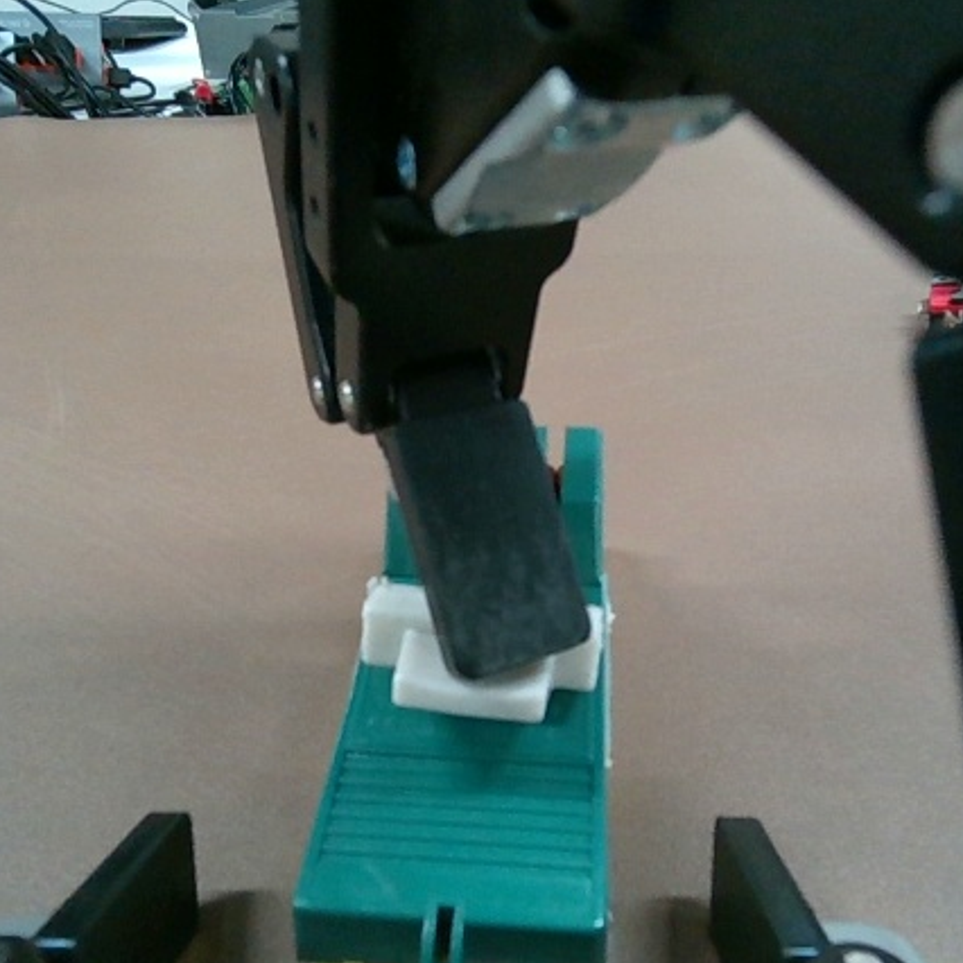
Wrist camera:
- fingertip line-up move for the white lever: 0.2 inches right, 1.6 inches up
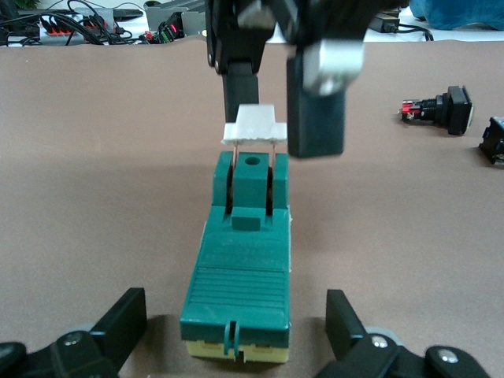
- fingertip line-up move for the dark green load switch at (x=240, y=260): 0.2 inches right, 1.3 inches up
